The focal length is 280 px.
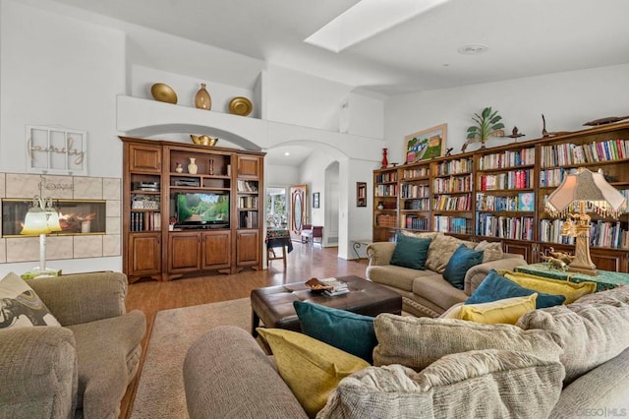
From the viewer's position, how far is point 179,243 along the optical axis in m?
4.56

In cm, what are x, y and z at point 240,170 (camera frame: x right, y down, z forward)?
(-133, -69, 505)

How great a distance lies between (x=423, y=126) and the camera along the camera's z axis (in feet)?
18.9

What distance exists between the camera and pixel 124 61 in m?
4.16

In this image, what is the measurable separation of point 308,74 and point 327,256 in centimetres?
406

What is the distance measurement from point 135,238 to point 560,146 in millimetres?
6101

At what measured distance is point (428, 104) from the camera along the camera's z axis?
18.4 feet

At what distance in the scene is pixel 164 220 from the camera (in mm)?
4449

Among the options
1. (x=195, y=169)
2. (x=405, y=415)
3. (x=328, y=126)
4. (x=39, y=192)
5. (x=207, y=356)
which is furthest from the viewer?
(x=328, y=126)

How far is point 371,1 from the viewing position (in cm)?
357

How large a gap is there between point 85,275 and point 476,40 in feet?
15.3

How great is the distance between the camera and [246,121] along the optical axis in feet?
16.7

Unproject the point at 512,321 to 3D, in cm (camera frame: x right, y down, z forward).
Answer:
(72, 41, 103)

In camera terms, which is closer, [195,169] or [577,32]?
[577,32]

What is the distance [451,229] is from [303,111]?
407cm

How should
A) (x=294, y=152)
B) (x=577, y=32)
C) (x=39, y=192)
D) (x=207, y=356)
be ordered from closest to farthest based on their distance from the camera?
(x=207, y=356) < (x=577, y=32) < (x=39, y=192) < (x=294, y=152)

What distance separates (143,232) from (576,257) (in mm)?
5139

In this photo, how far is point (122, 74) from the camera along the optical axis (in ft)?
13.6

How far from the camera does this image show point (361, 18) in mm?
3795

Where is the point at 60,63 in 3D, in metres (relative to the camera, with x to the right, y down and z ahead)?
(-3.42, -1.97, 3.80)

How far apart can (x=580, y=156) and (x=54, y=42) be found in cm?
695

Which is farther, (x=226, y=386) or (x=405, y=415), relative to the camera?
(x=226, y=386)

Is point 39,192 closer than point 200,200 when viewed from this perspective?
Yes
